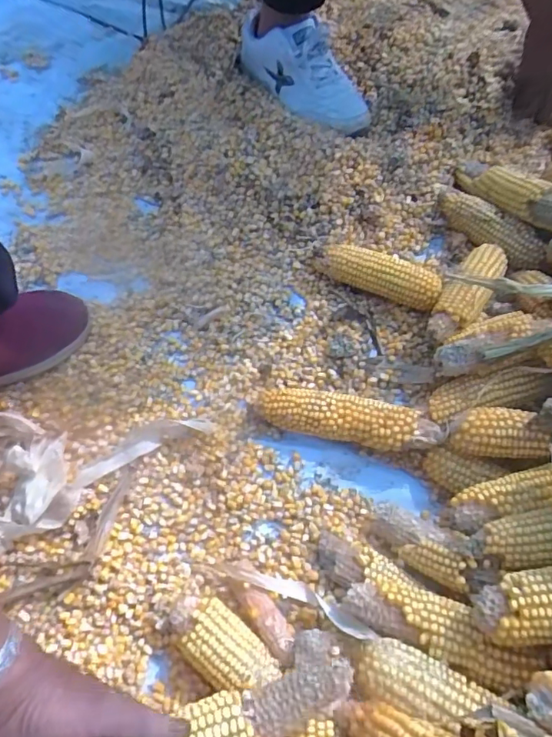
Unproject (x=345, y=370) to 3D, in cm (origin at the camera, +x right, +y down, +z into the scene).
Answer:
(8.1, 0.2, 59.3)

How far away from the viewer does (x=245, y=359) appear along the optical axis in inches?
23.57

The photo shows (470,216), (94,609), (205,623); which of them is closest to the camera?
(205,623)

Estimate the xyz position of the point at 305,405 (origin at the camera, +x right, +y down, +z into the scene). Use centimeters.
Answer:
(3.0, 3.8, 52.7)

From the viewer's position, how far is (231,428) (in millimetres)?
559

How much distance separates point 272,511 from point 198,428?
116mm

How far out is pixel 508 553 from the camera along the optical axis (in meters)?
0.415

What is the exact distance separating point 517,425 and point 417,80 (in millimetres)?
543

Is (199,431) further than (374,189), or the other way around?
(374,189)

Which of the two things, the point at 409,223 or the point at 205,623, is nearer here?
the point at 205,623

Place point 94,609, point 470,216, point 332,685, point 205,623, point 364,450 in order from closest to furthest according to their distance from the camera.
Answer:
point 332,685 < point 205,623 < point 94,609 < point 364,450 < point 470,216

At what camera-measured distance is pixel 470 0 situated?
3.264ft

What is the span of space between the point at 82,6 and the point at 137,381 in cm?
69.2

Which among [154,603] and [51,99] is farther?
[51,99]

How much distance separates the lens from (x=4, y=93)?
76.1 cm

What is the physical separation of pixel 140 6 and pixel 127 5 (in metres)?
0.022

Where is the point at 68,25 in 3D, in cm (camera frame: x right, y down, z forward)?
(-34.3, -56.4, 84.5)

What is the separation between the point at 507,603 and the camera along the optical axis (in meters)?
0.370

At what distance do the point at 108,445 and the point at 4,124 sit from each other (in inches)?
20.26

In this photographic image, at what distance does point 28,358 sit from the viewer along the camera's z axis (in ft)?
1.773

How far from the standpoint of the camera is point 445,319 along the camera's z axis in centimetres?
54.9

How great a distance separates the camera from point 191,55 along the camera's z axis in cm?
77.3

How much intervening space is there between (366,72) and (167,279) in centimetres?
45.9
